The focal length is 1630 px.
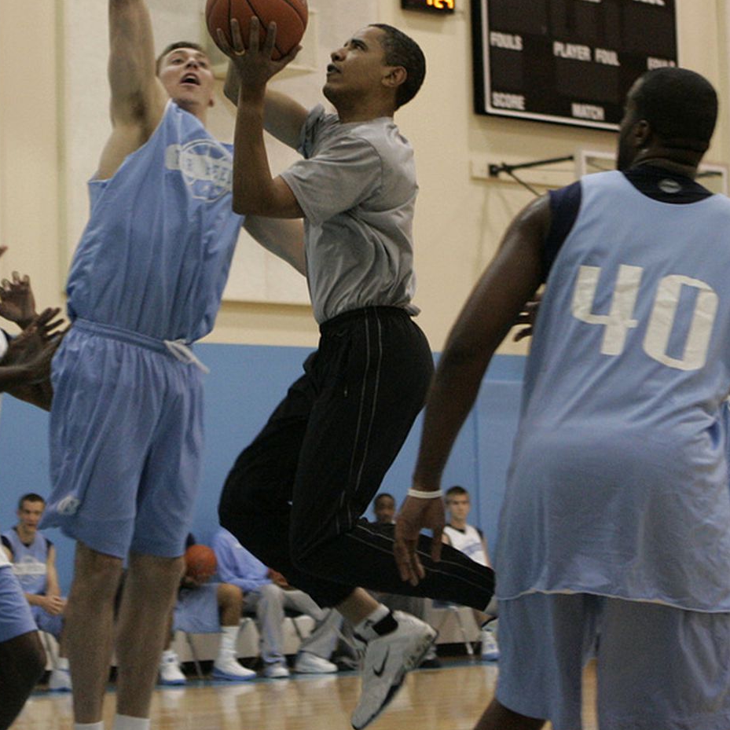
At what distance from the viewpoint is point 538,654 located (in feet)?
10.5

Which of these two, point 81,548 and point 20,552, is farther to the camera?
point 20,552

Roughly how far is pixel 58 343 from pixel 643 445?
79.7 inches

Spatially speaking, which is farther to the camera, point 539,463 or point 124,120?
point 124,120

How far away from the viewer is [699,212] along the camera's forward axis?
3.26 metres

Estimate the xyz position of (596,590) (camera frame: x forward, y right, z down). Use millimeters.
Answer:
(3102, 439, 426)

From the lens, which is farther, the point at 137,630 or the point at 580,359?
the point at 137,630

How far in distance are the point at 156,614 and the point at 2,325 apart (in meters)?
7.26

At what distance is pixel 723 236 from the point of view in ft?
10.7

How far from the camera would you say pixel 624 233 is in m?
3.20

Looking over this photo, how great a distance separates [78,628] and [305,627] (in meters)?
8.13

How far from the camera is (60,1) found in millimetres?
12687

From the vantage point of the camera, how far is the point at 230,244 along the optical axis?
15.6ft

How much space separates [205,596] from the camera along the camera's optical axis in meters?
12.0

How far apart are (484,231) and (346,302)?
10.5 metres

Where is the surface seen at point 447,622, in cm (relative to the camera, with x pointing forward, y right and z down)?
(1338, 67, 210)

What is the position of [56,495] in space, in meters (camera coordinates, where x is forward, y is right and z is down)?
(4.54, -0.86, 0.36)

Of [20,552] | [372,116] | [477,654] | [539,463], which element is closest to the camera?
[539,463]

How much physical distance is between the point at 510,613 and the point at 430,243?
37.3ft

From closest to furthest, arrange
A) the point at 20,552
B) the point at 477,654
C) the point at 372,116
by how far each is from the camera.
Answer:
the point at 372,116
the point at 20,552
the point at 477,654

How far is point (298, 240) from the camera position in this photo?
4949mm

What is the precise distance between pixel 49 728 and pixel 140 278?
15.4 ft

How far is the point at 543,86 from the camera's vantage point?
14738mm
